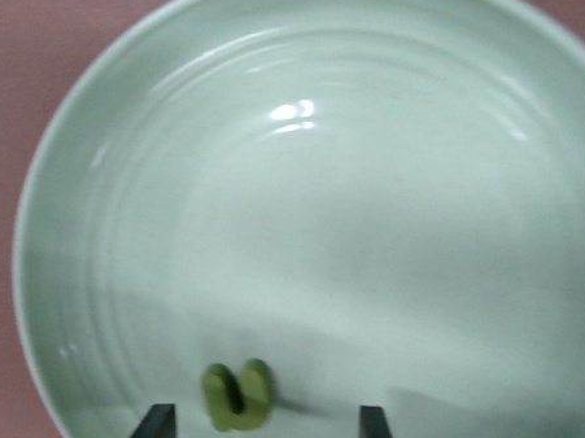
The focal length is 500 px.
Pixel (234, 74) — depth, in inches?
6.2
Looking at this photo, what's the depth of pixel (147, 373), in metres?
0.180
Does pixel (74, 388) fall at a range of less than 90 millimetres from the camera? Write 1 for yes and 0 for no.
0
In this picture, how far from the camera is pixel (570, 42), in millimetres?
126
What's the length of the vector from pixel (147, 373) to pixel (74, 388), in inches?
1.0
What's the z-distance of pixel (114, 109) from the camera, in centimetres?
15.4
